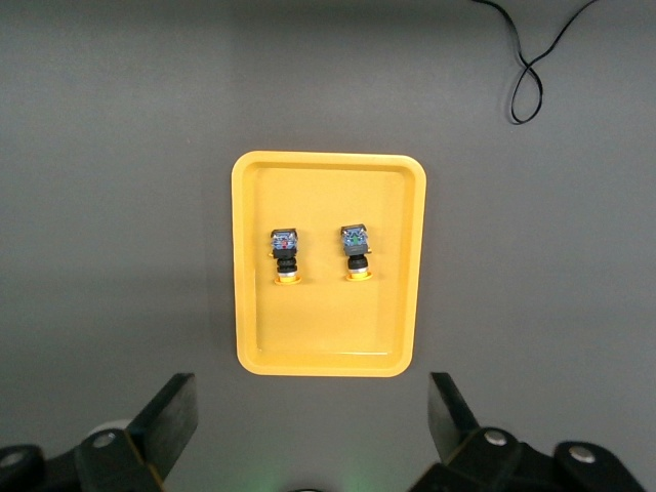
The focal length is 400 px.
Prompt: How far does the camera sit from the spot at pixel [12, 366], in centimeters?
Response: around 63.0 centimeters

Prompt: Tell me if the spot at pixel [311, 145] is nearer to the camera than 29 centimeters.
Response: no

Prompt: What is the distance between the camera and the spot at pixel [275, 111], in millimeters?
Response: around 545 millimeters

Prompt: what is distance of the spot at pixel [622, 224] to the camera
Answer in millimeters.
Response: around 584 millimeters

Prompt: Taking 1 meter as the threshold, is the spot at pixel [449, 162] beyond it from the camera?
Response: no

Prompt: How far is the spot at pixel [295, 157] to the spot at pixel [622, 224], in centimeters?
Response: around 49.2 centimeters

